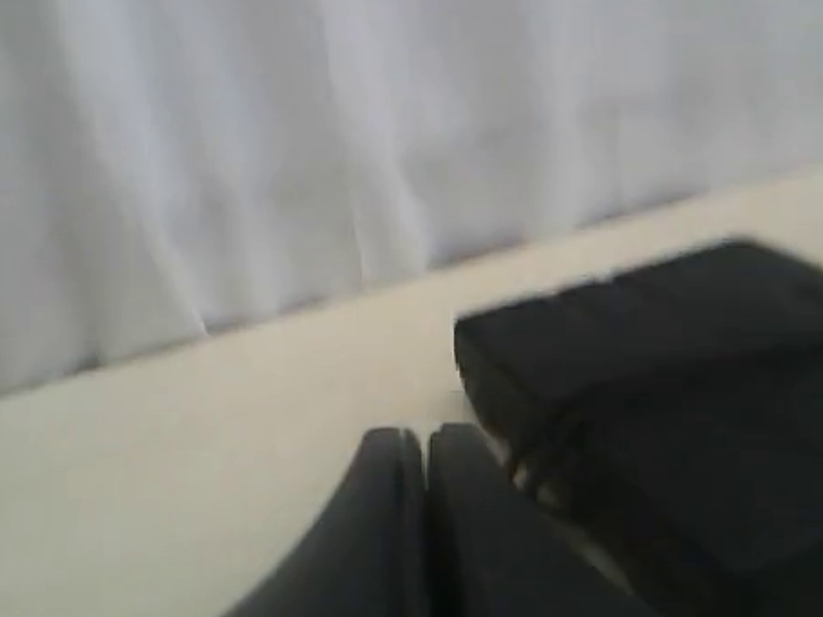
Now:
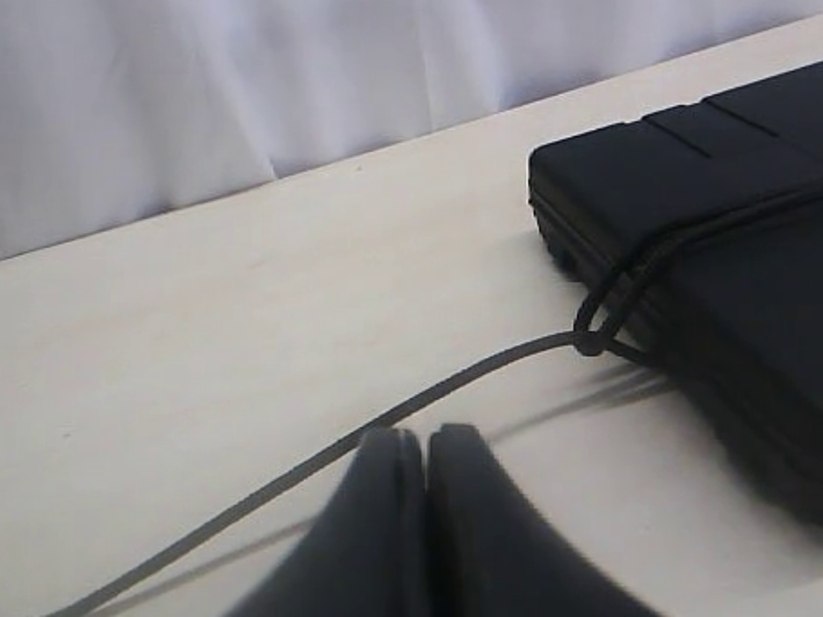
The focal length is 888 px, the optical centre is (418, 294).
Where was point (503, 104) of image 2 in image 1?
[430, 267]
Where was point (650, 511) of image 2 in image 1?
out of view
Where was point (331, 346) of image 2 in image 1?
[258, 510]
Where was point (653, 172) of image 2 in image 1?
[569, 341]
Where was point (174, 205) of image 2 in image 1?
[102, 362]
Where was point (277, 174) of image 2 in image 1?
[209, 331]
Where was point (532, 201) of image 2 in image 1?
[458, 365]
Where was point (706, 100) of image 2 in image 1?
[615, 280]
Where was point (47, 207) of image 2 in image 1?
out of view
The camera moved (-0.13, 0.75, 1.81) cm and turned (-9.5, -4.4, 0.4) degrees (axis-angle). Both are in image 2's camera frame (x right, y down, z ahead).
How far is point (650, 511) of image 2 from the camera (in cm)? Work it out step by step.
Same point in image 1: out of view, so can't triangulate
Estimated depth ≈ 34.5 cm
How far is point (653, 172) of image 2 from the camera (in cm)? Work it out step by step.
Same point in image 1: (569, 341)
Lens distortion: small
With the camera's turn undone = (569, 341) rotated by (9.5, 4.4, -0.4) degrees = (641, 191)
Parallax in y = 191 − 172 = 19 px
Pixels from centre = 191 − 294 = -103 px
Depth = (focal length × move down − pixels from centre × move ahead) ÷ parallax = (888 × 0.75 − (-103) × 1.81) ÷ 19 = (666 − (-186.43)) ÷ 19 = 852.43 ÷ 19 = 44.9 cm
